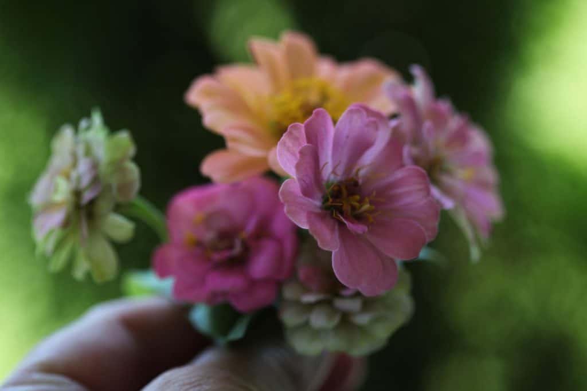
Looking at the flower head at [277, 101], how wide is it (cm)?
Answer:
5.5 cm
Which of these is bigger in the real scene: the pale green zinnia at [85, 198] or the yellow flower center at [305, 102]?
Answer:
The pale green zinnia
Tell me the distance between the camera and the pink petal at [321, 138]. Give it in cm.
Answer:
21.4 cm
